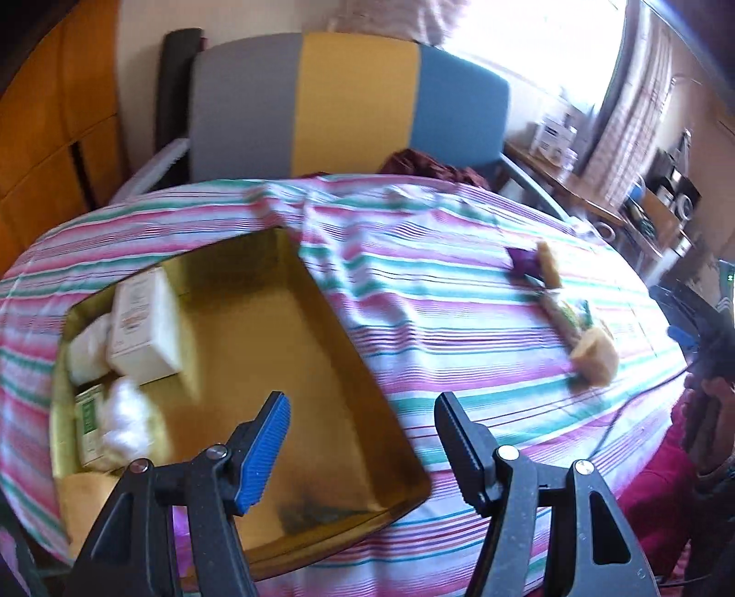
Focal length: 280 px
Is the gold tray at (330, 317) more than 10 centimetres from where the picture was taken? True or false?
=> true
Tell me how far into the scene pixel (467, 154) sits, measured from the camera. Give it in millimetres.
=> That's 832 millimetres.
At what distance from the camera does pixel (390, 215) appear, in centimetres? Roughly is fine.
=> Looks like 40 centimetres.
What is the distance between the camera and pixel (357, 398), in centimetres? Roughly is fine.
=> 22 centimetres, roughly.
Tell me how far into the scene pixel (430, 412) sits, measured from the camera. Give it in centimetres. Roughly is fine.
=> I'd estimate 22 centimetres.
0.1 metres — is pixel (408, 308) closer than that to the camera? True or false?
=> false
